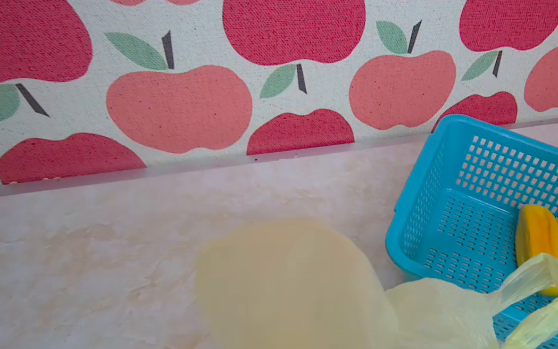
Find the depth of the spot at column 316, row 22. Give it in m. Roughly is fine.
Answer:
0.50 m
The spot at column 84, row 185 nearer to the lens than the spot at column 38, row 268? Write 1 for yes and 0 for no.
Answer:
0
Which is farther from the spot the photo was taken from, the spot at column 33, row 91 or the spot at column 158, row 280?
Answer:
the spot at column 33, row 91
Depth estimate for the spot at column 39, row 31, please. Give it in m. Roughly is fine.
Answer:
0.49 m
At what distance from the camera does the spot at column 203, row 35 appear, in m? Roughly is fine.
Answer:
0.50 m
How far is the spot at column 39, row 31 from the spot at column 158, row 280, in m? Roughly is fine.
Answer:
0.29 m
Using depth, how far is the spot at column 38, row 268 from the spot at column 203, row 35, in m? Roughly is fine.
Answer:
0.33 m
